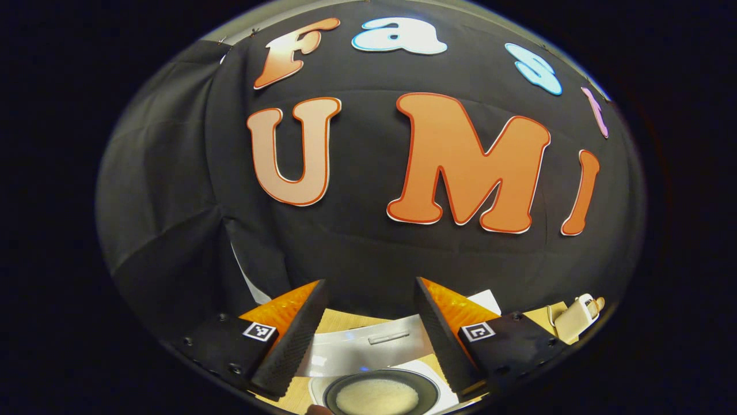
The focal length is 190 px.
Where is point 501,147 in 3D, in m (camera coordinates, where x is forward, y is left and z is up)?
(0.281, -0.268, 0.146)

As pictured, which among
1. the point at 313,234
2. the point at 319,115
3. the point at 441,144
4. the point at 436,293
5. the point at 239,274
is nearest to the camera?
the point at 436,293

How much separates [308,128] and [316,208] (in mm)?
227

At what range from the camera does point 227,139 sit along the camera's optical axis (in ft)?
1.525

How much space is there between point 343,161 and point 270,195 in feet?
0.907

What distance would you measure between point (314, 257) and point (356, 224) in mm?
216

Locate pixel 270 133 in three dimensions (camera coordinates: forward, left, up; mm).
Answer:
(416, 270, 242)

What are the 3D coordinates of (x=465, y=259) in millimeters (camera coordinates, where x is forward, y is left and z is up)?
(392, -237, -136)

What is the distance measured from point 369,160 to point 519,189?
0.338m

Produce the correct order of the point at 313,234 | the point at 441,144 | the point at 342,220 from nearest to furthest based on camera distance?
the point at 441,144, the point at 342,220, the point at 313,234

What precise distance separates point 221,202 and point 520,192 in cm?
93.2

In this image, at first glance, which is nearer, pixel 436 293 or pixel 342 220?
pixel 436 293

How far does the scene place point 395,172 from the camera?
1.196ft

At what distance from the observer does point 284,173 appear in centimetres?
45.2

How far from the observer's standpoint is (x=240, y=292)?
0.681 meters

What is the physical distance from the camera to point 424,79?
277 mm

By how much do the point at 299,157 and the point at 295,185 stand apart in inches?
3.36

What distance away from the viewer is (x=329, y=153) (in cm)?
39.0

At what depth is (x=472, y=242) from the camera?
1.223ft

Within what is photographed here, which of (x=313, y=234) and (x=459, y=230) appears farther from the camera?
(x=313, y=234)

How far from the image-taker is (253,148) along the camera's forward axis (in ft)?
1.498

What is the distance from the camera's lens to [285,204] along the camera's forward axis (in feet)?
1.627

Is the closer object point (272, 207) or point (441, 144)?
point (441, 144)
